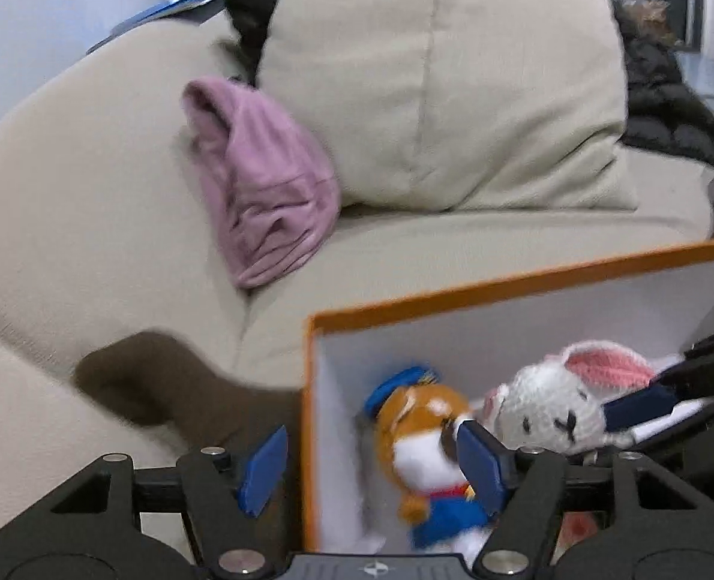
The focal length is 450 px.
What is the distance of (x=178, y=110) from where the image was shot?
458mm

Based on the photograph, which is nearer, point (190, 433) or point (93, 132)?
point (190, 433)

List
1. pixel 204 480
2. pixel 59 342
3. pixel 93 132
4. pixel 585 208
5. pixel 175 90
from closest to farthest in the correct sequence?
pixel 204 480
pixel 59 342
pixel 93 132
pixel 585 208
pixel 175 90

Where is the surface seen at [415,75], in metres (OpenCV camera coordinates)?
(0.057, -0.220, 0.419)

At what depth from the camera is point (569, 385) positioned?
21.0 centimetres

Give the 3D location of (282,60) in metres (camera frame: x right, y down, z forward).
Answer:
(-0.087, -0.264, 0.464)

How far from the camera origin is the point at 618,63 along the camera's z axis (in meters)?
0.42

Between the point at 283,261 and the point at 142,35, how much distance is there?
39.1 cm

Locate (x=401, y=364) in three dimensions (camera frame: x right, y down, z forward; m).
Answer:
(0.025, 0.041, 0.248)

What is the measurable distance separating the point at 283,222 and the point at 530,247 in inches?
9.08

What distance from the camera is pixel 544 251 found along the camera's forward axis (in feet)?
1.23

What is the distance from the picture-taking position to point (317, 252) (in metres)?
0.45

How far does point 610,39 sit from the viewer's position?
417 millimetres

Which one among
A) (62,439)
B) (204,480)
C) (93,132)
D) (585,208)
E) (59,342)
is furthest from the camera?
(585,208)

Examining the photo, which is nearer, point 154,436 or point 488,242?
point 154,436

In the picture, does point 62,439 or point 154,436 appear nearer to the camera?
point 62,439

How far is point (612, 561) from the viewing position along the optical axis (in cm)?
5.0

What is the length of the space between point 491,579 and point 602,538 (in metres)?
0.02

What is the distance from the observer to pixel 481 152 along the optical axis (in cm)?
41.2

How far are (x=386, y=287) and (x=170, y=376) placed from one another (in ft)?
0.64

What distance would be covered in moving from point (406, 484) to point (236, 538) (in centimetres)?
16.3

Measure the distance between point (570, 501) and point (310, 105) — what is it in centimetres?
44.1

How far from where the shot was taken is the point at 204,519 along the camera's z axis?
68mm
